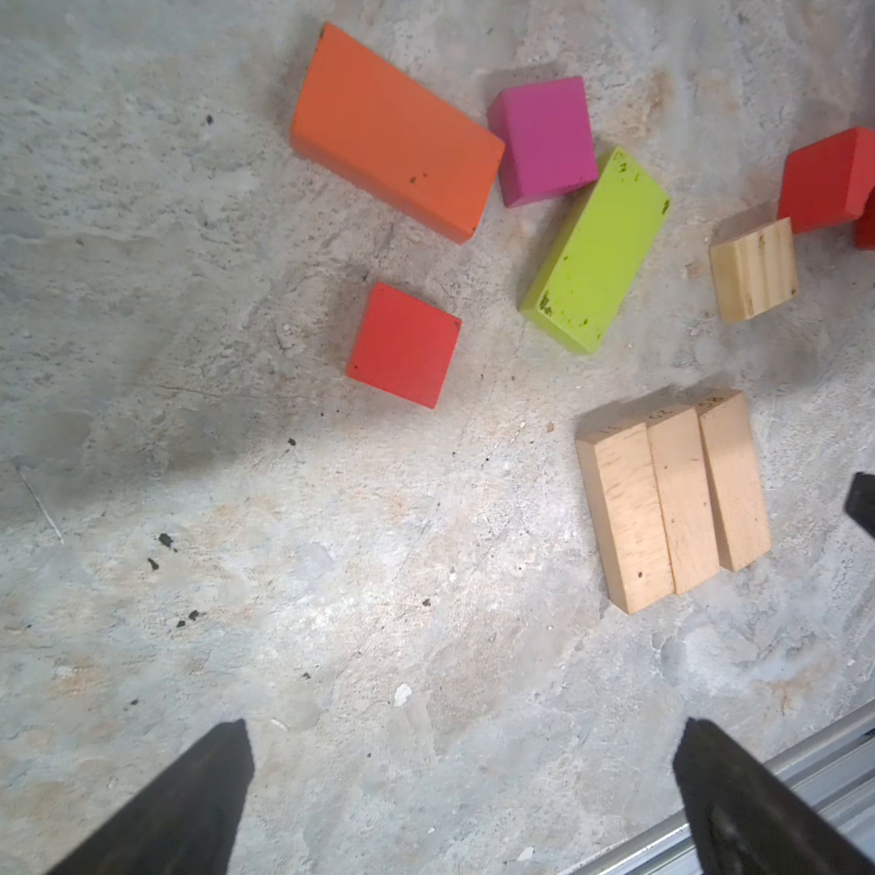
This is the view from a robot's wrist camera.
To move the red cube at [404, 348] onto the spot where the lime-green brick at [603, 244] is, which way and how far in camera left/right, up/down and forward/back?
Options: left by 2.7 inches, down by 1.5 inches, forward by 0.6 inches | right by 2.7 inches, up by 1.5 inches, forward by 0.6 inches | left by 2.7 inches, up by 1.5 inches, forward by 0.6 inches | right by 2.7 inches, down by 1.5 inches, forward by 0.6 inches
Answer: right by 2.7 inches, up by 1.5 inches, forward by 0.6 inches
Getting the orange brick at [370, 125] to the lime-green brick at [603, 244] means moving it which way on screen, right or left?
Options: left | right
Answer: right
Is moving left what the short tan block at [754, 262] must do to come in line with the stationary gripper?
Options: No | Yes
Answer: Yes
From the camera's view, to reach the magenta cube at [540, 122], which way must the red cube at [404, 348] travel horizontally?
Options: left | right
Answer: right
